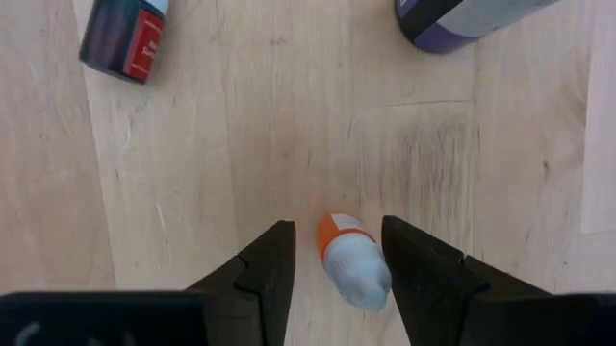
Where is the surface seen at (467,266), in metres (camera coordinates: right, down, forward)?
(0.035, 0.020, 0.068)

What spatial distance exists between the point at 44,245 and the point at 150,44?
0.08 meters

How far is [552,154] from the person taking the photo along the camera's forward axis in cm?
11.5

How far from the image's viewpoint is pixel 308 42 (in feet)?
0.34

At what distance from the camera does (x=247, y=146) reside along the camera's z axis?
4.17 inches

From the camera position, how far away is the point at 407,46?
10.5 centimetres

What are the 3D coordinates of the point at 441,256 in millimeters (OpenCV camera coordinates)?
(31, 19, 73)

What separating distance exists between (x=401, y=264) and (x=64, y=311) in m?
0.08

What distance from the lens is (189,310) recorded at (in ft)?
0.11

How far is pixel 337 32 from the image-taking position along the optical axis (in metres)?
0.10

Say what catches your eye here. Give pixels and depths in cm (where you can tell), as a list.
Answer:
- orange collar (327, 235)
- red label (144, 46): 9.2 cm

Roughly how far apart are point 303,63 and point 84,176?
3.25 inches

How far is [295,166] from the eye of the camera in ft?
0.35

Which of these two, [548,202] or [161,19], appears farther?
[548,202]

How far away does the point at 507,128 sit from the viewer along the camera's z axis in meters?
0.11

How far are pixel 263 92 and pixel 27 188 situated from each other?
0.277 feet
